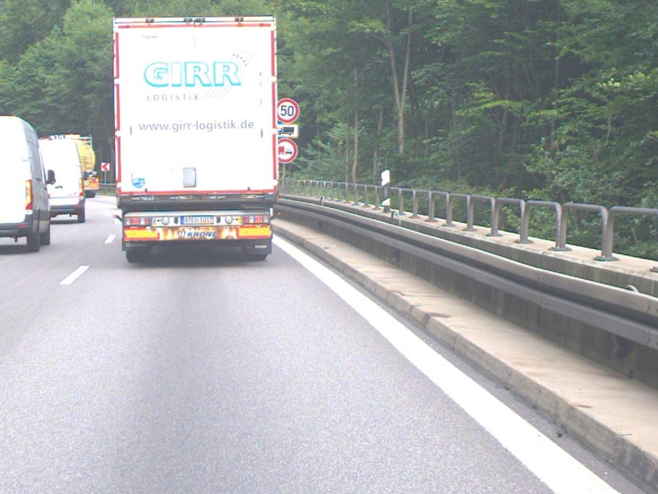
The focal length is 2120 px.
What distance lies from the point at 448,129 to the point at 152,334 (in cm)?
4826

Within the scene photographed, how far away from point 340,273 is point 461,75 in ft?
129

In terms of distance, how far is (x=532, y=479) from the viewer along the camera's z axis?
418 inches

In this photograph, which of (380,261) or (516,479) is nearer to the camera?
(516,479)

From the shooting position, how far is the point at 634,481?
10580mm

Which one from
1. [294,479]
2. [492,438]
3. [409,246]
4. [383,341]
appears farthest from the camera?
[409,246]

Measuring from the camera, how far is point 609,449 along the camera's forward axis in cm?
1154

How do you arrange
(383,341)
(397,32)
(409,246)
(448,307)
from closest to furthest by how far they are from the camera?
(383,341) < (448,307) < (409,246) < (397,32)

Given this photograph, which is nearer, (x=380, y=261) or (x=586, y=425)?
(x=586, y=425)

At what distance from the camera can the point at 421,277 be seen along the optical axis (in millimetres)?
26944

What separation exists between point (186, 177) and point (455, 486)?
22.1 meters

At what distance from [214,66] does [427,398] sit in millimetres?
18450

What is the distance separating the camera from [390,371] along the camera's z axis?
16.3 metres

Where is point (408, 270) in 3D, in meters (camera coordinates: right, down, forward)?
(1.07, 0.32, 28.67)

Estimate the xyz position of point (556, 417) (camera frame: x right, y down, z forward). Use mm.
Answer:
(1390, 1032, 13057)

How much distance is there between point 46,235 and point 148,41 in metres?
9.11

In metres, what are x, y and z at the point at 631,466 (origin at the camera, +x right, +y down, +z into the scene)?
(1.54, 1.11, 10.90)

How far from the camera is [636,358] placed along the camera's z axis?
14.2 meters

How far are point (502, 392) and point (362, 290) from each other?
11960 mm

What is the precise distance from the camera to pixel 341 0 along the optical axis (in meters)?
65.2

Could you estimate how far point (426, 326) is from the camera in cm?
2095

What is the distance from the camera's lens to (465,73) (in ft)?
207
